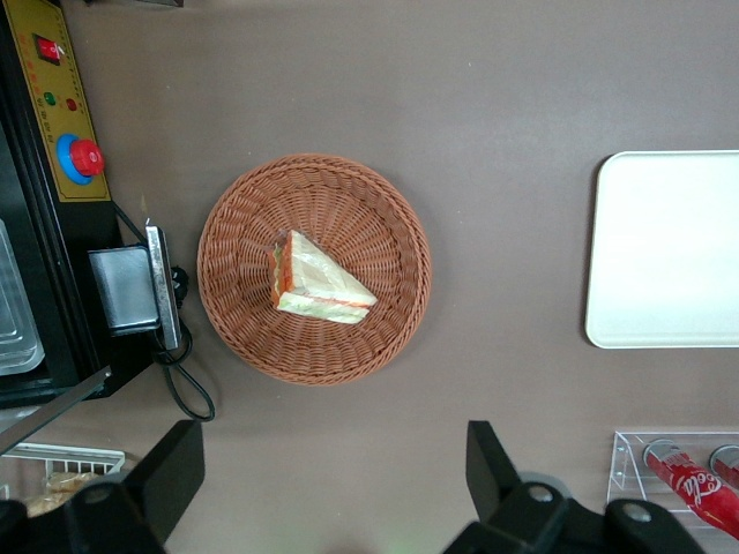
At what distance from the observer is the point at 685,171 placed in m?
0.577

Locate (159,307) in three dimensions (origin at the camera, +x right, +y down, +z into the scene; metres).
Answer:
(-0.257, 0.030, 0.539)

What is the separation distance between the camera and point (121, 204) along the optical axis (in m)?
0.596

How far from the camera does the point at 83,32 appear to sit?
1.817ft

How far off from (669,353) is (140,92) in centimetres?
79.6

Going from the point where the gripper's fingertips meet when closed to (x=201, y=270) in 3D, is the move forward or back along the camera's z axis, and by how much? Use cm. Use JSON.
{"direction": "forward", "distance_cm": 39.4}

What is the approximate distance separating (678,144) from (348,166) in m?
0.426

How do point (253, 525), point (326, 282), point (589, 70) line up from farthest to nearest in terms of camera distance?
point (253, 525)
point (589, 70)
point (326, 282)

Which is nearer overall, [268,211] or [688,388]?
[268,211]

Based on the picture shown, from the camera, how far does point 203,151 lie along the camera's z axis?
1.907 ft

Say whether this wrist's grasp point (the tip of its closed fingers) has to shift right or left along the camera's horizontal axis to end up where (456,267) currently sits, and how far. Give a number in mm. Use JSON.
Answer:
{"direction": "right", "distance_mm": 126}

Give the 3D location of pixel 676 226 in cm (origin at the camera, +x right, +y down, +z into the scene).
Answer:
(40.3, -7.5, 59.1)

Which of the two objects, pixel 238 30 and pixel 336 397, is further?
pixel 336 397

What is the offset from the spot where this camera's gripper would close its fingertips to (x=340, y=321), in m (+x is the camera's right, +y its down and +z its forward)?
(-0.030, -0.003, 0.411)

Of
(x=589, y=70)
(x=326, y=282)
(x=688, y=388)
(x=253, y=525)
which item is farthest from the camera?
(x=253, y=525)

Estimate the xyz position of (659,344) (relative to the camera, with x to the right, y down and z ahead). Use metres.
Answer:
(0.402, 0.086, 0.622)

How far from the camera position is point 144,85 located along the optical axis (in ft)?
1.856

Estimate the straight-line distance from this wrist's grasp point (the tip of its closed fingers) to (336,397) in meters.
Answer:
0.502

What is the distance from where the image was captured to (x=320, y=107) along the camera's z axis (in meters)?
0.568

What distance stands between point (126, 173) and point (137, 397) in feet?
1.051

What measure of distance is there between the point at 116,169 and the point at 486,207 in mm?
492

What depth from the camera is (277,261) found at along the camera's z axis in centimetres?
55.4

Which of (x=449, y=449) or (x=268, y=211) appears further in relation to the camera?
(x=449, y=449)

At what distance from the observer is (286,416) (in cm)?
65.7

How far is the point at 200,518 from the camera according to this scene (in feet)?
2.282

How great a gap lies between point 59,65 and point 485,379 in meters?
0.667

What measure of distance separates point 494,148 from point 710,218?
303mm
